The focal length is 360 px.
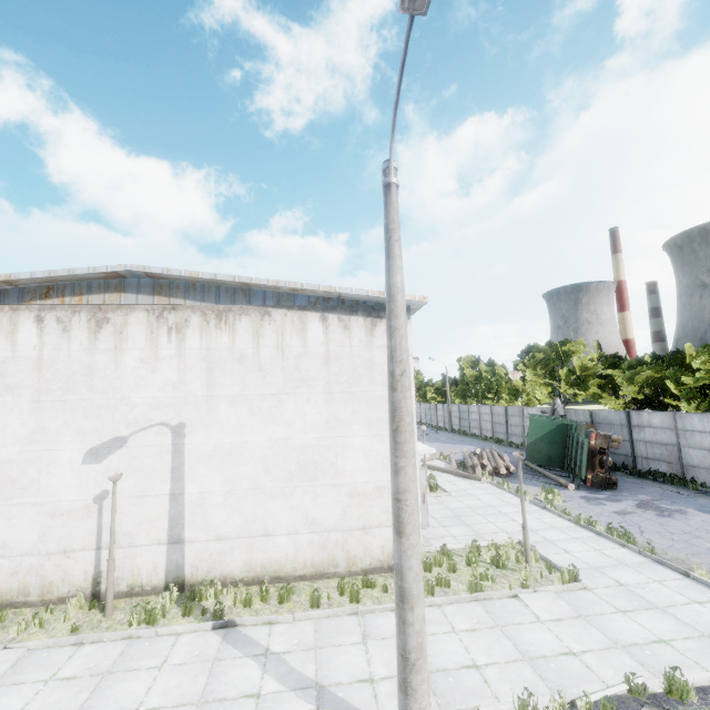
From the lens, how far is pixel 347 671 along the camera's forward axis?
6672 mm

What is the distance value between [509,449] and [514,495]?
15429mm

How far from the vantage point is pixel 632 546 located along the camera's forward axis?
36.9ft

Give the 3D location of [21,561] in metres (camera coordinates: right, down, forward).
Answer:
(-8.69, 5.40, 9.26)

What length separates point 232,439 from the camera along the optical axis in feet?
33.7

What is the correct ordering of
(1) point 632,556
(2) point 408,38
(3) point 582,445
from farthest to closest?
1. (3) point 582,445
2. (1) point 632,556
3. (2) point 408,38

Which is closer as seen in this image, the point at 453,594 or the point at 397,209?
the point at 397,209

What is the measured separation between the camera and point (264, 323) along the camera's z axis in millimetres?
10781

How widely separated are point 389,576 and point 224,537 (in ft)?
15.8

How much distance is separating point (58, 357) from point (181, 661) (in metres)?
8.27

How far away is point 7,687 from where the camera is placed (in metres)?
6.56

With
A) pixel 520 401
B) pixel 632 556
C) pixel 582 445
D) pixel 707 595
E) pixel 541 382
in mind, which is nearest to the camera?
pixel 707 595

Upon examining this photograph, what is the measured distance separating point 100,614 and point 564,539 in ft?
45.8

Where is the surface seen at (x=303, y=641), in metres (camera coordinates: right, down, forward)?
(-1.09, 6.09, 7.54)

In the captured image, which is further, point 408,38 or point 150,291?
point 150,291

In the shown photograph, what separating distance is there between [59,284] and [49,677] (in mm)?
9256

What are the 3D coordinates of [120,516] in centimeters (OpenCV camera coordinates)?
(-639, 440, 967)

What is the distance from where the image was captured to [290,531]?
33.3ft

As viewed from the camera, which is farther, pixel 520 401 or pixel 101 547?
pixel 520 401

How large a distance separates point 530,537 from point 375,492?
640cm

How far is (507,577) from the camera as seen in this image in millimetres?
9891

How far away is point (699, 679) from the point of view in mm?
6094

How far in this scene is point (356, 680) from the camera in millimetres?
6453
